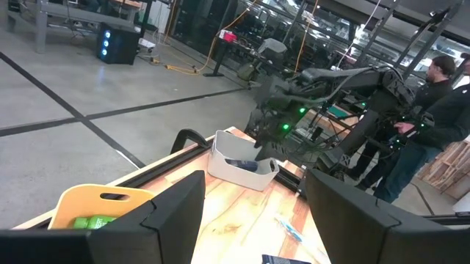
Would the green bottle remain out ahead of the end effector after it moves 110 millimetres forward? yes
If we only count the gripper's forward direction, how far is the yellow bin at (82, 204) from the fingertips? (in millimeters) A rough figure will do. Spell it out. two hundred sixteen millimetres
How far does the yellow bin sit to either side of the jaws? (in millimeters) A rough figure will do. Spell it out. two hundred fifty-five millimetres to the left
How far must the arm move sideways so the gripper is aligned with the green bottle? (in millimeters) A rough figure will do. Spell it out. two hundred fifty-five millimetres to the left
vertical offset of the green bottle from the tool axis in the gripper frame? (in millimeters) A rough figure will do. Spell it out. two hundred eight millimetres down
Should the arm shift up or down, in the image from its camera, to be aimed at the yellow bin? down
